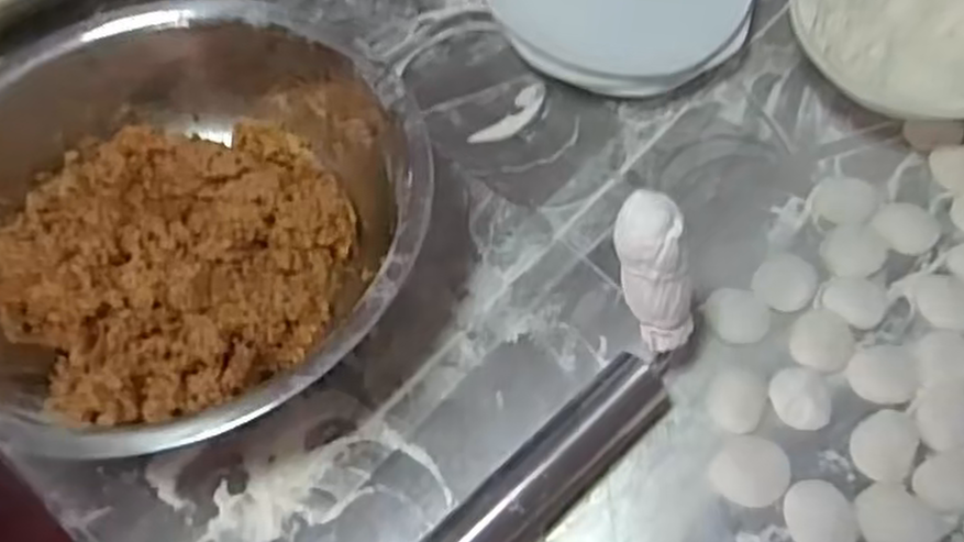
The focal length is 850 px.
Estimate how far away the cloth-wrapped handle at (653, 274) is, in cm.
43.4
